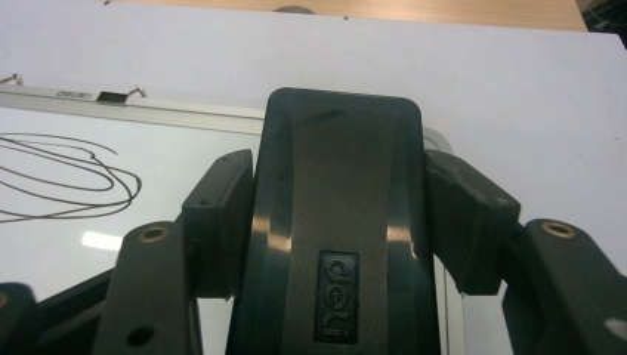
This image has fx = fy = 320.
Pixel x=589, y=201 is 0.0 cm above the work surface.
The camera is 15.3 cm above the work surface.
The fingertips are 5.2 cm off the work surface.
